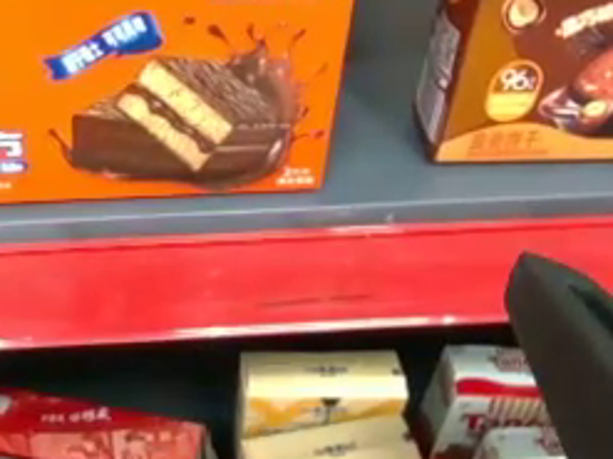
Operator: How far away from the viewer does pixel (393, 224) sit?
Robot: Looks like 31.3 cm.
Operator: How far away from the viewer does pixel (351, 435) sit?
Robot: Looks like 58.4 cm.
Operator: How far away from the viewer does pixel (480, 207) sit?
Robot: Looks like 32.5 cm.
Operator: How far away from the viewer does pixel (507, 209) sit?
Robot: Looks like 32.9 cm.
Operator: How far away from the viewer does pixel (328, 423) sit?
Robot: Looks like 59.4 cm.
